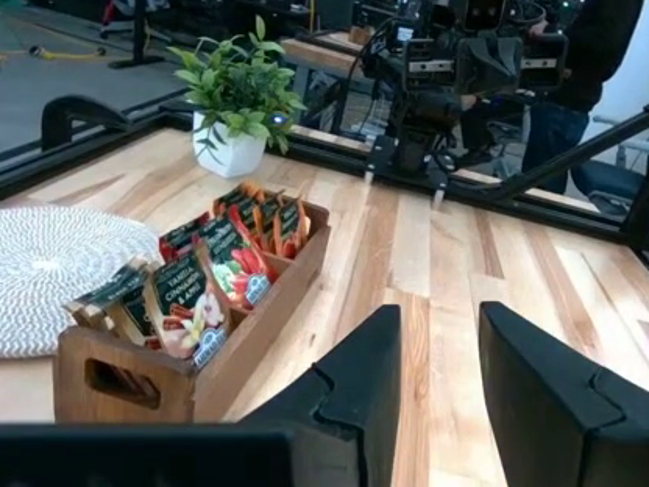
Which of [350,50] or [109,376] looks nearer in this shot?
[109,376]

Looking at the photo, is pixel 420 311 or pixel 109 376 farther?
pixel 420 311

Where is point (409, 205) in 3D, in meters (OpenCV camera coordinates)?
(0.120, -0.053, 0.697)

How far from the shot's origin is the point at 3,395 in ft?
1.007

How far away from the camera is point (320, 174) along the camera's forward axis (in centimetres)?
73.5

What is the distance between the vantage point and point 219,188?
61.9 centimetres

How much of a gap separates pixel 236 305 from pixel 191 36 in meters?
4.622

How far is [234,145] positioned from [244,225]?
237mm

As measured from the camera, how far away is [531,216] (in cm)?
73.3

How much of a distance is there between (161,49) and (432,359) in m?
4.784

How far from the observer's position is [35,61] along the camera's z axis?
12.882ft

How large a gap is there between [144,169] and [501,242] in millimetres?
449

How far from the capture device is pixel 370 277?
49.9cm

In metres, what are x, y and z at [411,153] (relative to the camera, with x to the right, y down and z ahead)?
(0.128, -0.132, 0.733)

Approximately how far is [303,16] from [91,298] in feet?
12.965

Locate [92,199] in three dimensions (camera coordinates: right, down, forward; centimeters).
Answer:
(-22.5, -4.4, 53.3)

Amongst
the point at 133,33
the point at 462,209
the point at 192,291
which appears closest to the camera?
the point at 192,291

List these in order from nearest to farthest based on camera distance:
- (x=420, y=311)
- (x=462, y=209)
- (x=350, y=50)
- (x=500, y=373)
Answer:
(x=500, y=373), (x=420, y=311), (x=462, y=209), (x=350, y=50)

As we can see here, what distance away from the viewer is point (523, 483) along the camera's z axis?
77 mm

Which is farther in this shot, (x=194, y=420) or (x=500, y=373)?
(x=194, y=420)

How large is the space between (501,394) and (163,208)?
1.648 ft

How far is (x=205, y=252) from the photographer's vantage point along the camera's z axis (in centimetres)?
34.4

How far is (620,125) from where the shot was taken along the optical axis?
666mm
